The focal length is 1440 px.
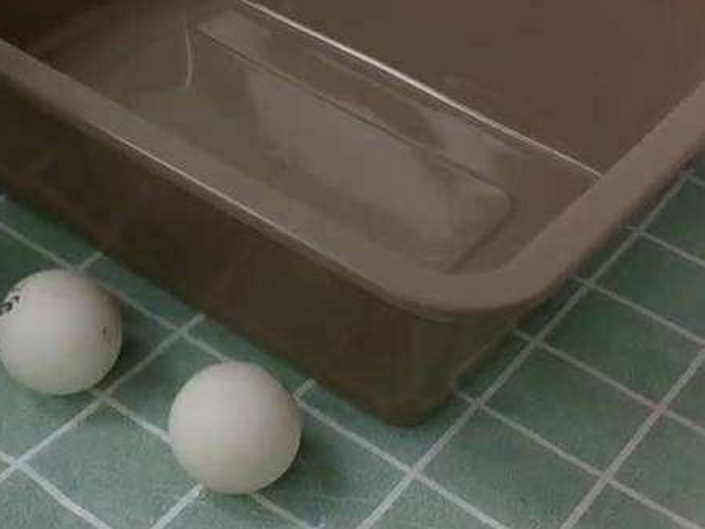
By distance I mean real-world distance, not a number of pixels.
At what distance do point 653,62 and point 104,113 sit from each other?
225 mm

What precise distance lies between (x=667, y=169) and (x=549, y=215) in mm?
121

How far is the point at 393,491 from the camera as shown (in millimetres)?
450

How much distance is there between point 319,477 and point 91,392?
0.08 meters

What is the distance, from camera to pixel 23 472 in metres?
0.44

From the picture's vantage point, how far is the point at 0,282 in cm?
50.0

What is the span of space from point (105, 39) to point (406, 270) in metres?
0.27

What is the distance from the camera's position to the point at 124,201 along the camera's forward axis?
471 millimetres

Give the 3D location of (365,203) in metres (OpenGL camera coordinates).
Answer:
(0.005, 0.023, -0.551)

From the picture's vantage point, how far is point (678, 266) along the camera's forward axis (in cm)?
54.9

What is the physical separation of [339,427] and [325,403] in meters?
0.01

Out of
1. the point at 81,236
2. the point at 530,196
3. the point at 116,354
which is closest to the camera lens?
the point at 116,354

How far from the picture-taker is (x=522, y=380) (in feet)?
1.62

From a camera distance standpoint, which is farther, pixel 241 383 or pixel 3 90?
pixel 3 90

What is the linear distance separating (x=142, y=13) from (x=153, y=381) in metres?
0.22

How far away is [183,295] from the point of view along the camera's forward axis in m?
0.50

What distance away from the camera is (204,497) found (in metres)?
0.44

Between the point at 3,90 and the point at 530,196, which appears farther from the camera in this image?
the point at 530,196

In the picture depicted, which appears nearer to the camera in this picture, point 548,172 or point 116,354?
point 116,354

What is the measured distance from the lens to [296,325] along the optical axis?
1.512ft

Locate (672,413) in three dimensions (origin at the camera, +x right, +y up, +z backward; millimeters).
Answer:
(107, -50, -491)

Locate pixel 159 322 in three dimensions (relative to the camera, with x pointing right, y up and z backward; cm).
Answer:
(-6.6, -2.0, -49.4)

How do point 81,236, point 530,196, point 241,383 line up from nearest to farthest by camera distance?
1. point 241,383
2. point 81,236
3. point 530,196
